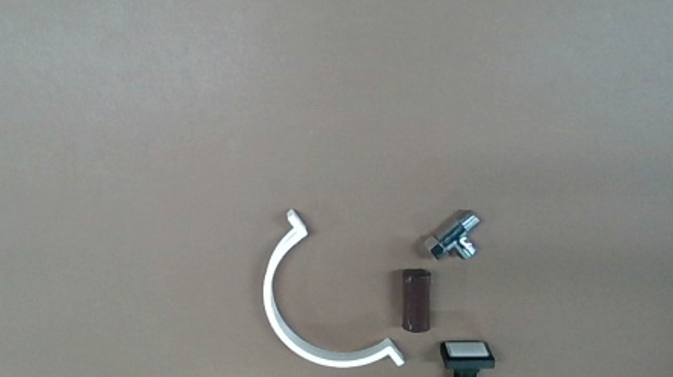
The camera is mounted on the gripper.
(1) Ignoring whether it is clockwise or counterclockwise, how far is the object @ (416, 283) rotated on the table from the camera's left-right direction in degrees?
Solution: 89 deg
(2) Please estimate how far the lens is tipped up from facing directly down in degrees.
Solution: 9 deg
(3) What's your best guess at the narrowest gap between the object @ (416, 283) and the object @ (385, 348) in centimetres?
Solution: 2 centimeters
